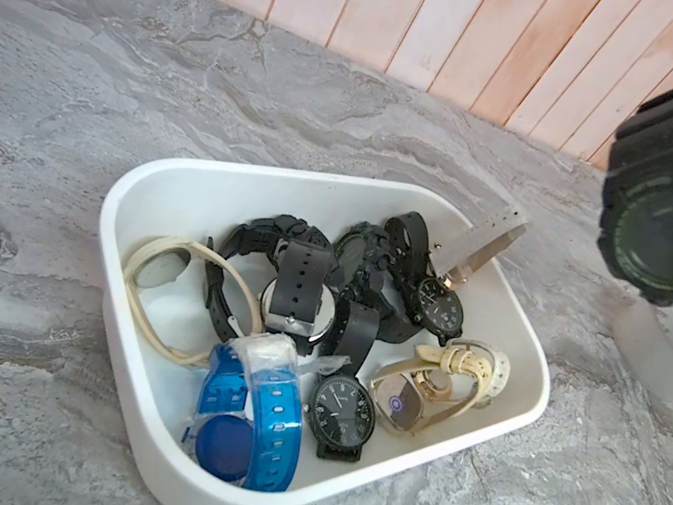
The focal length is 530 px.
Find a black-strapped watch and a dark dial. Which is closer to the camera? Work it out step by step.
Black-strapped watch: at (432, 304), depth ≈ 34.2 cm
Dark dial: at (342, 403), depth ≈ 29.4 cm
Comparison: 29.4 < 34.2
Closer: dark dial
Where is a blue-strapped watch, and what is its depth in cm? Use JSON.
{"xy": [263, 449], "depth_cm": 19.8}
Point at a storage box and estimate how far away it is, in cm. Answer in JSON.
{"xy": [184, 196], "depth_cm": 26.2}
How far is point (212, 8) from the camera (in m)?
0.455
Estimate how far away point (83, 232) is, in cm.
28.1
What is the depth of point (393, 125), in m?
0.516
